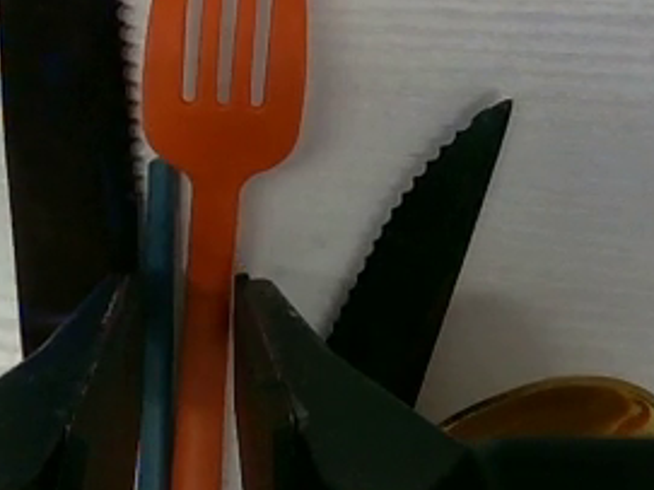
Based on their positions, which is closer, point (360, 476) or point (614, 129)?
point (360, 476)

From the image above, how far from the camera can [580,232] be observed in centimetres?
15.8

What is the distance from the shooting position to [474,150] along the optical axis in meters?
0.150

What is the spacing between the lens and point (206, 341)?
0.154 m

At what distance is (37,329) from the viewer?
0.503 ft

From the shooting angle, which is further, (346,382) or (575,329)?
(575,329)

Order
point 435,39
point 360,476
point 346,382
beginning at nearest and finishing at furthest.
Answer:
point 360,476
point 346,382
point 435,39

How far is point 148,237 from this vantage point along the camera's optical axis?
0.490 feet

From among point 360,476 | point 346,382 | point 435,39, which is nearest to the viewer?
point 360,476

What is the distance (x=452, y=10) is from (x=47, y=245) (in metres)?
0.073

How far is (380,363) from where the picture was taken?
159 millimetres

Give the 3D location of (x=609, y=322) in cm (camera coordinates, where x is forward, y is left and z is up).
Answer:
(16.3, -4.5, -1.2)

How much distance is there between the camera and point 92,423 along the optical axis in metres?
0.090

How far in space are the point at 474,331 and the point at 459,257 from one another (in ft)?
0.046

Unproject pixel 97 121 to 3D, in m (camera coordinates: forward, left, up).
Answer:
(0.143, 0.035, 0.019)

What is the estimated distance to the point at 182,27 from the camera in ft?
0.449

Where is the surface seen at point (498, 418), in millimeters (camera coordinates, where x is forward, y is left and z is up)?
(145, -24, -25)

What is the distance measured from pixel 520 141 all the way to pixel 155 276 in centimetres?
6.1

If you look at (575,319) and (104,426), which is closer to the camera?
(104,426)

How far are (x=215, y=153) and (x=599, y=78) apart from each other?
0.195 feet

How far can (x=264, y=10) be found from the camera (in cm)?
14.0
